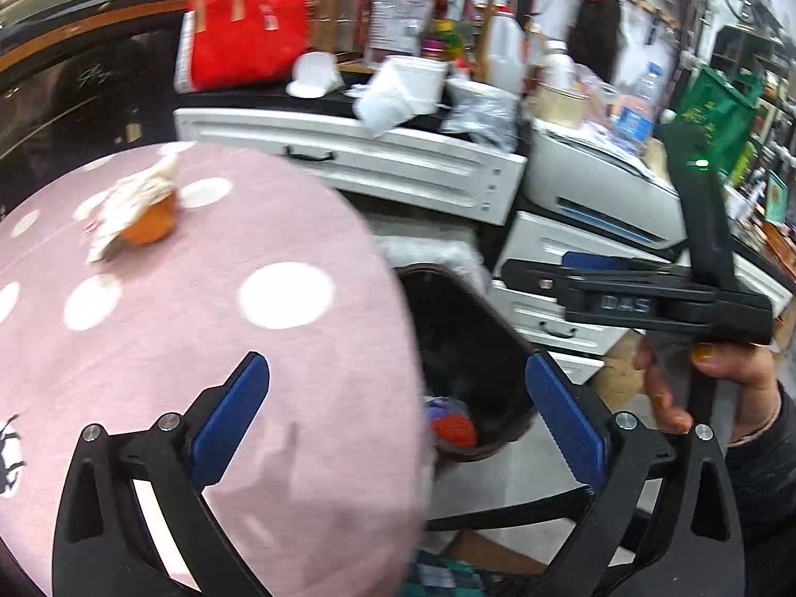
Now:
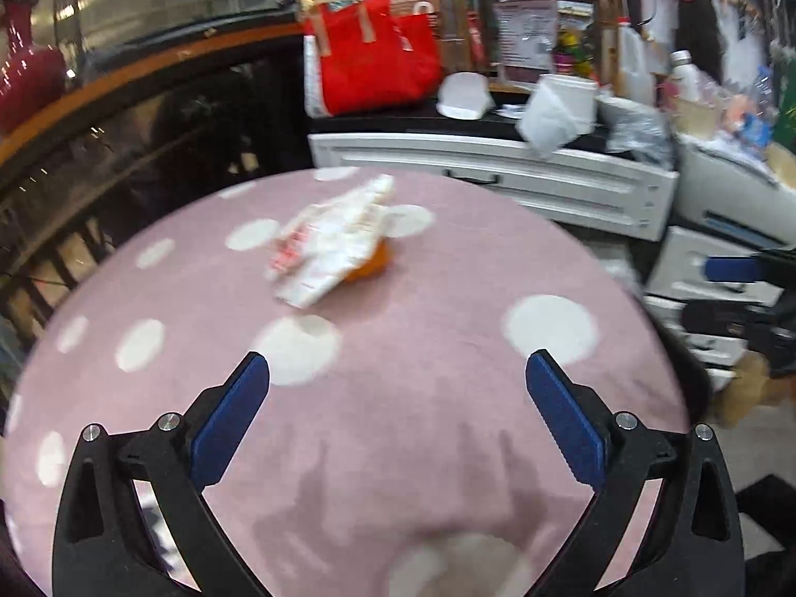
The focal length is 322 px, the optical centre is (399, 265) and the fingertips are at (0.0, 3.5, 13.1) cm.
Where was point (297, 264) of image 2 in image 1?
[93, 229]
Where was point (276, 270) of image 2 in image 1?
[84, 236]
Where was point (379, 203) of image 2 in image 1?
[160, 178]
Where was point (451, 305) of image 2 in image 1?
[210, 268]
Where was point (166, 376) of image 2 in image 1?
[14, 330]
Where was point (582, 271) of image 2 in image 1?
[343, 242]
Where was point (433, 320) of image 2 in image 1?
[190, 281]
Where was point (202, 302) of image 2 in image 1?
[47, 265]
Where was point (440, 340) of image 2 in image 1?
[188, 299]
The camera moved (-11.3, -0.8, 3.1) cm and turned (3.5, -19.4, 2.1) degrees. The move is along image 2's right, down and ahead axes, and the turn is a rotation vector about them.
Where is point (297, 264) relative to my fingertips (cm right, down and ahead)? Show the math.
Match in image 1: (93, 229)
Lens distortion: too large to triangulate
Estimated depth ≈ 22.7 cm
Right of the camera ≈ -7.4 cm
Down from the camera ≈ -0.1 cm
From the fingertips = (right, down, depth) - fingertips = (-7.4, -0.1, 22.7) - (0.0, 3.5, 13.1) = (-7.4, -3.6, 9.6) cm
Would closing now pinch that exact spot? no
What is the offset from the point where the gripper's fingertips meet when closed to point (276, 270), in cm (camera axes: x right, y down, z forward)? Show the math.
Match in image 1: (84, 236)
Lens distortion: too large to triangulate
Estimated depth ≈ 24.4 cm
Right of the camera ≈ -9.8 cm
Down from the camera ≈ 0.4 cm
From the fingertips = (right, down, depth) - fingertips = (-9.8, 0.4, 24.4) - (0.0, 3.5, 13.1) = (-9.8, -3.1, 11.3) cm
Would closing now pinch that exact spot? no
